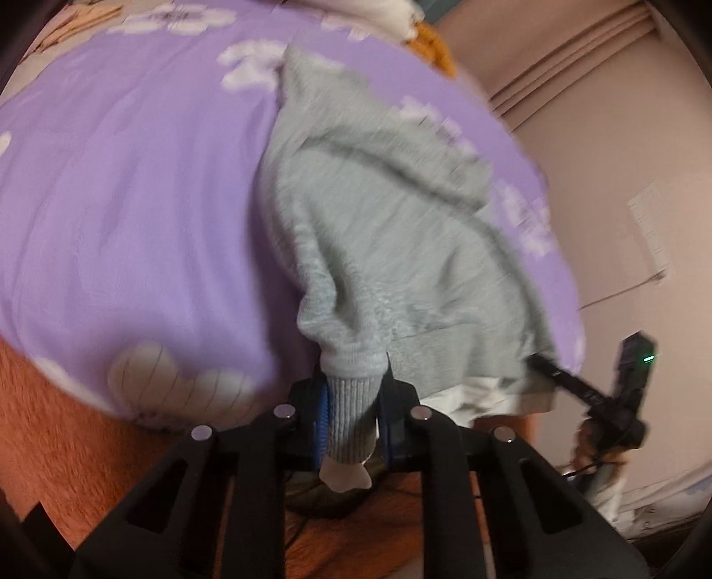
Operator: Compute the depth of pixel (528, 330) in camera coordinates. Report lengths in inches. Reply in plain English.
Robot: The depth of pixel (528, 330) is 11.6 in.
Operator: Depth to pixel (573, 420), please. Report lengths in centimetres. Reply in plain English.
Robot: The depth of pixel (573, 420) is 80.7 cm.
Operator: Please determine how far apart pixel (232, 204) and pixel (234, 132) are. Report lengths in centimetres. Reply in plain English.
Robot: The distance separating pixel (232, 204) and pixel (234, 132) is roughly 7.6 cm.
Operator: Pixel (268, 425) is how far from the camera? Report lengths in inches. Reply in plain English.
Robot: Relative to the camera, pixel (268, 425) sits at a depth of 2.8 in.
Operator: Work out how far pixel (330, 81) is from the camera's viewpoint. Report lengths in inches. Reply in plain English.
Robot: The camera sees pixel (330, 81) at a depth of 11.0 in.
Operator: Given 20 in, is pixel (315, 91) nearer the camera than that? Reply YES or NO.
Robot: YES
